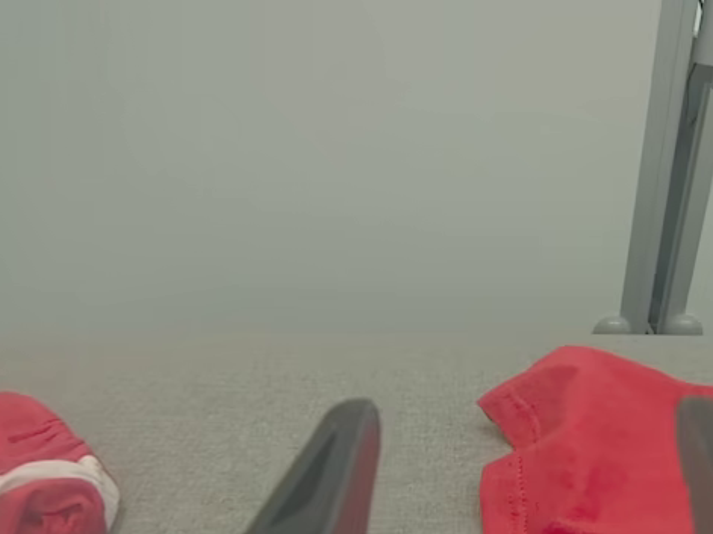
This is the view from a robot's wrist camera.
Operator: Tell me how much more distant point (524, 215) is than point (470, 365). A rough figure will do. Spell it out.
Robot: two hundred eighty-eight millimetres
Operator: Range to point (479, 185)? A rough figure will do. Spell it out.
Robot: six hundred ninety-five millimetres
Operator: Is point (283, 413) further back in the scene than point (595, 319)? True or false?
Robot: false
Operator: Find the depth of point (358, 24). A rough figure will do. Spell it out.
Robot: six hundred sixty-one millimetres
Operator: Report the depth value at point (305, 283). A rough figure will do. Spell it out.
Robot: seven hundred sixty millimetres
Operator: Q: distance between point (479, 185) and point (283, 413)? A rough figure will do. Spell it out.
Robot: three hundred eighty-five millimetres
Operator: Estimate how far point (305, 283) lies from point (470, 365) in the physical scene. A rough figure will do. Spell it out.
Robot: three hundred sixty-eight millimetres
